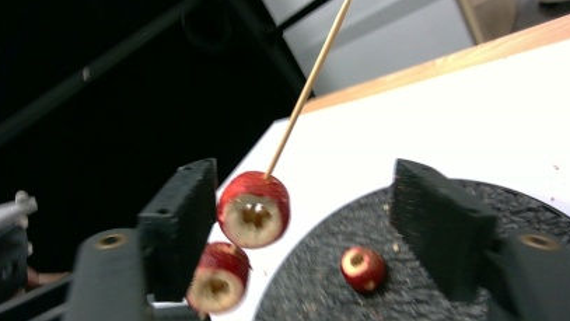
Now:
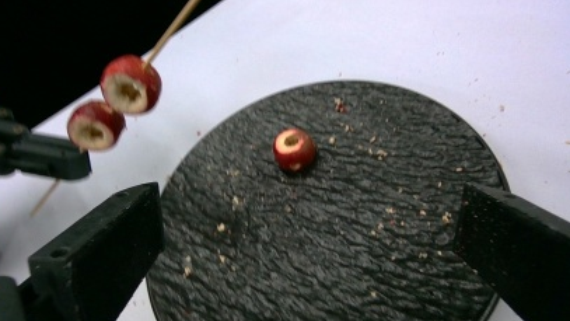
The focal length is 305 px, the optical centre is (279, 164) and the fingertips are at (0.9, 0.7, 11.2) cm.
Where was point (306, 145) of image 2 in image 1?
[372, 260]
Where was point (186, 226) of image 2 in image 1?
out of view
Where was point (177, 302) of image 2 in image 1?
out of view
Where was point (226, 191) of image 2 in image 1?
out of view
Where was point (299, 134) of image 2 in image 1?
[362, 251]
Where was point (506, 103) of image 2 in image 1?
[558, 161]
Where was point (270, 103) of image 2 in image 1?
[325, 227]
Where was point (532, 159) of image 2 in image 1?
out of view
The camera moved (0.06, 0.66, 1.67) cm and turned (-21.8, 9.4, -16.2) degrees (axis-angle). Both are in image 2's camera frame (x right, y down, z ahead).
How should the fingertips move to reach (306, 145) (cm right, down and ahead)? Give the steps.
Match in image 1: (372, 260)
Lens distortion: small
Without the rotation = (372, 260) rotated by (21.8, -9.4, 16.2) degrees = (304, 154)
Disparity in y = 154 - 145 = 9 px, too small to triangulate
Depth: about 20.3 cm
Right of the camera = (x - centre x) * depth / focal length = (306 - 279) * 20.3 / 305 = 1.8 cm
Down from the camera = (y - centre y) * depth / focal length = (145 - 164) * 20.3 / 305 = -1.3 cm
Offset = (right, down, depth) - fingertips = (1.8, -1.3, 20.3) - (0.9, 0.7, 11.2) = (0.9, -2.0, 9.1) cm
Would the fingertips close on that exact spot? no
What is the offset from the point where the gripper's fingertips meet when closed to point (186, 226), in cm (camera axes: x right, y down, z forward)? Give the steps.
Match in image 1: out of view, so can't triangulate
Depth: about 20.4 cm
Right of the camera = (x - centre x) * depth / focal length = (186 - 279) * 20.4 / 305 = -6.2 cm
Down from the camera = (y - centre y) * depth / focal length = (226 - 164) * 20.4 / 305 = 4.1 cm
Offset = (right, down, depth) - fingertips = (-6.2, 4.1, 20.4) - (0.9, 0.7, 11.2) = (-7.1, 3.4, 9.2) cm
Would the fingertips close on that exact spot? no
